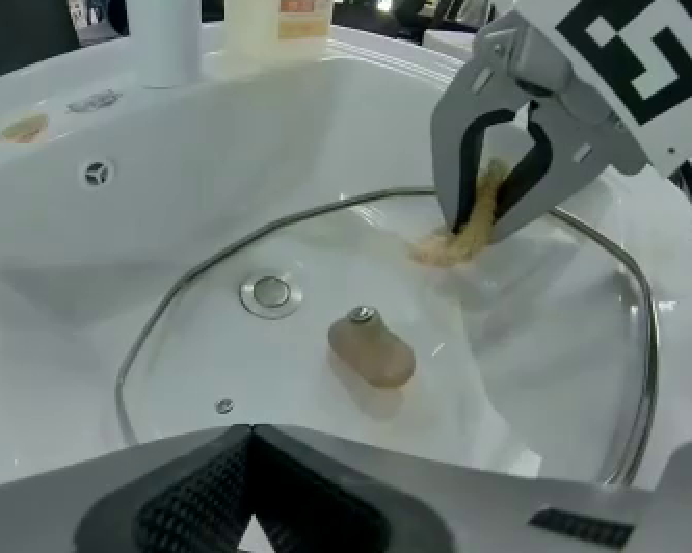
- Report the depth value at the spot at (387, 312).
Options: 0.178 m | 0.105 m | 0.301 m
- 0.301 m
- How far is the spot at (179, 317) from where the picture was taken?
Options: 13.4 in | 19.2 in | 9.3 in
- 9.3 in
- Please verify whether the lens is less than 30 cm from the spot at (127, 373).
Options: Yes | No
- Yes
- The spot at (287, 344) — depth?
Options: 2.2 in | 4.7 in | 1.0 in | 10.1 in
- 10.1 in
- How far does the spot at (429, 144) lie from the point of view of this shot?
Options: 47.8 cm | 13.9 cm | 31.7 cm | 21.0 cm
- 31.7 cm
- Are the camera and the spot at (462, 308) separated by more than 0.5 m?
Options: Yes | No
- No
